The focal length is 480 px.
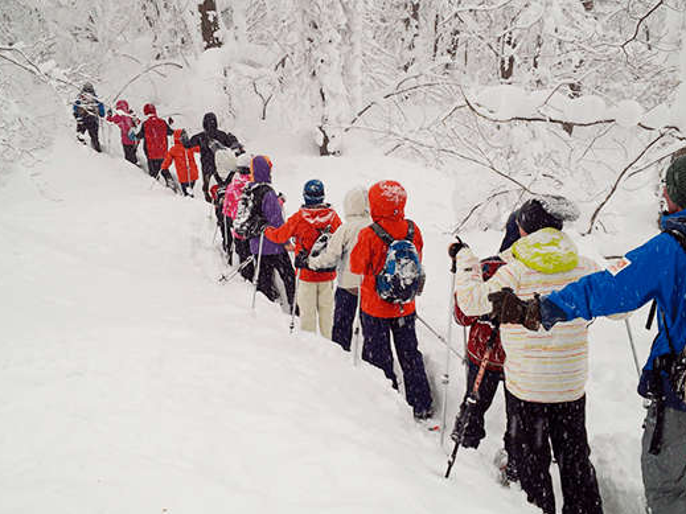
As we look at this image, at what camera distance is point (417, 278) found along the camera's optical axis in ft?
13.2

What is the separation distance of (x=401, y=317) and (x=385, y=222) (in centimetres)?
90

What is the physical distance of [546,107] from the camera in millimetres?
4421

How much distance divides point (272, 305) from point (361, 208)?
85.2 inches

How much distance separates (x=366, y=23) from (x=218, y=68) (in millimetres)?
4464

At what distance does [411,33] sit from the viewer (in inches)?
707

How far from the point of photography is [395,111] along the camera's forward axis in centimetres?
1353

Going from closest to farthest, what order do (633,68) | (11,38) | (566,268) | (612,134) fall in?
(566,268) → (633,68) → (612,134) → (11,38)

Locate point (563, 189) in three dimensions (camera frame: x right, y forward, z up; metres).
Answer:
(2.58, 5.32, 0.79)

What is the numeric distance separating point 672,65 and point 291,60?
9.40 metres

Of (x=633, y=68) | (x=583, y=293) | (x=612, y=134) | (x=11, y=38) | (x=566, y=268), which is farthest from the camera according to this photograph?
(x=11, y=38)

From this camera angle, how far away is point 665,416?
210 centimetres

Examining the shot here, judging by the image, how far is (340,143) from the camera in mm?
12889

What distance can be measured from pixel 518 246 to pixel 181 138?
8.99m

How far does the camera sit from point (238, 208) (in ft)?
20.6

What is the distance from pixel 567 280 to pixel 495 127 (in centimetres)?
498

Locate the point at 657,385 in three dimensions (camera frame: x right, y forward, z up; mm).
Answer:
(1459, 2065, -595)

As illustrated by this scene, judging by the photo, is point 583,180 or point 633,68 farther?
point 583,180

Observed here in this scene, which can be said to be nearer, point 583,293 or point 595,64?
point 583,293

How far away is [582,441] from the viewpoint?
2.68 m

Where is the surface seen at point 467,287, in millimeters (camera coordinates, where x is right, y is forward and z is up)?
(746, 2785, -181)

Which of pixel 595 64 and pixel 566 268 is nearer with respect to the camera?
pixel 566 268

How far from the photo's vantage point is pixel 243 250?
7253 millimetres
